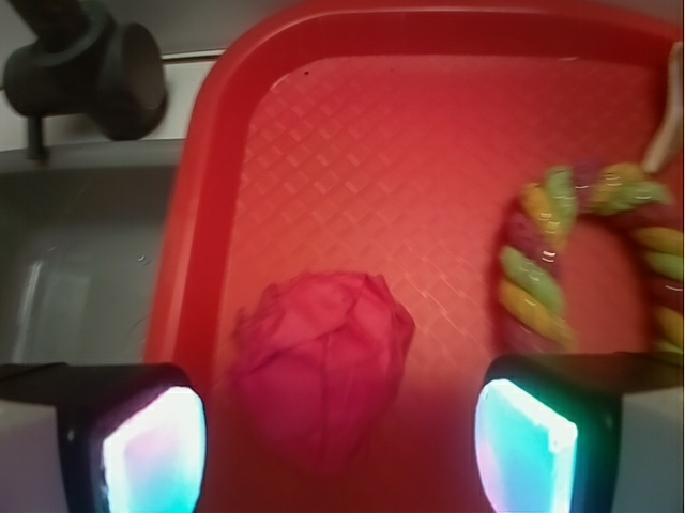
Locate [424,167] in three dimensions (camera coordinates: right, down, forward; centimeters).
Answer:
(3.6, -3.4, 12.8)

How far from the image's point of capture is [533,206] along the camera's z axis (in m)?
0.11

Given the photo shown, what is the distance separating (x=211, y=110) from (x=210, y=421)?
10.8cm

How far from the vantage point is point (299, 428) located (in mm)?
78

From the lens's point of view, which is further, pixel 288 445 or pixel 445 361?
pixel 445 361

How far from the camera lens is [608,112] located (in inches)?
4.96

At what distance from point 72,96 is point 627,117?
0.22m

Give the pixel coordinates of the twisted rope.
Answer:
(552, 254)

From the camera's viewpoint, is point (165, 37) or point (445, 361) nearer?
point (445, 361)

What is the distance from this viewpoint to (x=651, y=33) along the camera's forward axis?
0.12m

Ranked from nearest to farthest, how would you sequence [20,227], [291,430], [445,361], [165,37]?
[291,430], [445,361], [165,37], [20,227]

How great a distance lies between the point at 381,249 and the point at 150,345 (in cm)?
8.0

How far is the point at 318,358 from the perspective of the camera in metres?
0.08

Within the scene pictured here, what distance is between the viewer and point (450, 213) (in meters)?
0.12

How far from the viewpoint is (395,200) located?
0.12 meters

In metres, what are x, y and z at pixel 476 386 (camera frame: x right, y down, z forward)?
(0.046, 0.038, 0.106)

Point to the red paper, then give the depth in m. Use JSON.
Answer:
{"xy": [322, 358], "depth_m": 0.078}

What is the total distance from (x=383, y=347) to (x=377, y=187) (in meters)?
0.07

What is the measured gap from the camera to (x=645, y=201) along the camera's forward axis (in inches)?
4.02
